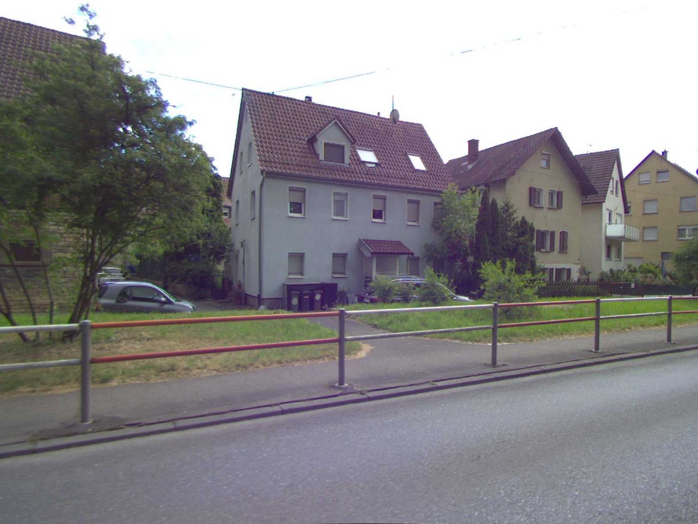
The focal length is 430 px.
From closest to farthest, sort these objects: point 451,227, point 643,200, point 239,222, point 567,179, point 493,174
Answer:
point 451,227 → point 239,222 → point 493,174 → point 567,179 → point 643,200

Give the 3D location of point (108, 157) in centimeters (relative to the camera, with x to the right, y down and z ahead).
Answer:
(-302, -126, 556)

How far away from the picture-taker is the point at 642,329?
32.0 feet

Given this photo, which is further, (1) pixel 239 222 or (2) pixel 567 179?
(2) pixel 567 179

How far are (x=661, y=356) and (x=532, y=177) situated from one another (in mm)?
22076

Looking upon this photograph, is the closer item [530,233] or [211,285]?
[530,233]

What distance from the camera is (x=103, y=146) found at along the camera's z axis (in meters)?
5.92

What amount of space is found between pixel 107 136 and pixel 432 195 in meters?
19.0

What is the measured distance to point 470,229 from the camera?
22620 millimetres

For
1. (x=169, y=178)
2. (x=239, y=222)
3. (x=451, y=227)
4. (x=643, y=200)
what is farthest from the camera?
(x=643, y=200)

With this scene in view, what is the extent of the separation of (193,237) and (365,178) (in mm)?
14441

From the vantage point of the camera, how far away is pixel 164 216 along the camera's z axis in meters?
6.27

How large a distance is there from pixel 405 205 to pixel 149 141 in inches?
713

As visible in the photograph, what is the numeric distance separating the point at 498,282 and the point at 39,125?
1020 centimetres

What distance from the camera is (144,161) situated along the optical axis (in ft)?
20.0

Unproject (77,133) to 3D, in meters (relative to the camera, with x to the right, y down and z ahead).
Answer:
(-3.58, -1.63, 5.87)

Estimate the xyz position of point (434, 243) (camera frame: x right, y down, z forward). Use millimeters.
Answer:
(4421, -888, 21930)

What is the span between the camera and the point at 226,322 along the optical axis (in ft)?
29.1

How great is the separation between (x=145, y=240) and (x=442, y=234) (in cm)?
1715

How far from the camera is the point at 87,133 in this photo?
20.2 feet

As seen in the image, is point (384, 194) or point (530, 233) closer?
point (384, 194)

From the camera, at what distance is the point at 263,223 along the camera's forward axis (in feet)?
63.6

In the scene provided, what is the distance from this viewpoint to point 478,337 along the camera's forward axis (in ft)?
26.9
